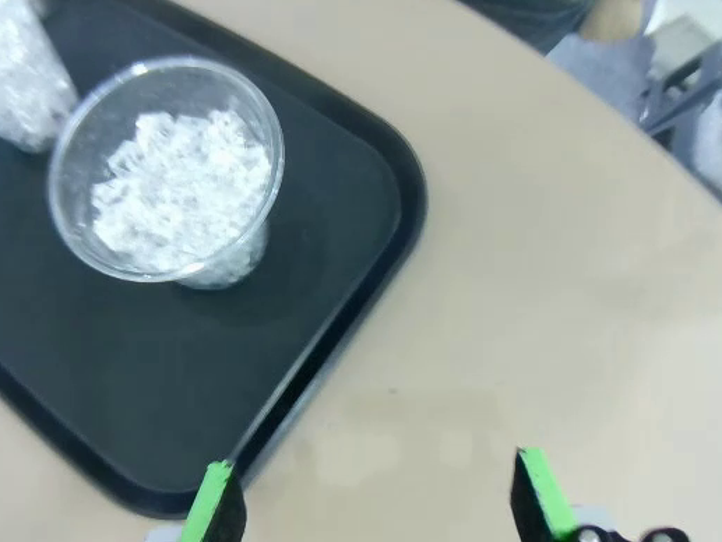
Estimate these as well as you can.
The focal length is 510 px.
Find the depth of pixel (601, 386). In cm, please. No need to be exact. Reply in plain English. The depth of pixel (601, 386) is 26 centimetres.
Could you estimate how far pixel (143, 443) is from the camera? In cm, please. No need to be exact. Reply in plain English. Pixel (143, 443) has a depth from the camera of 26 centimetres.
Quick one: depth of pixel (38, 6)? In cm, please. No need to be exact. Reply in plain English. By my estimate, pixel (38, 6) is 33 centimetres from the camera.
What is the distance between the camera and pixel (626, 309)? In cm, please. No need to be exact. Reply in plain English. The camera is separated from pixel (626, 309) by 27 centimetres.
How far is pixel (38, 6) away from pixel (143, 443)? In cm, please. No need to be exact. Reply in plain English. Pixel (143, 443) lies at a distance from pixel (38, 6) of about 36 centimetres.
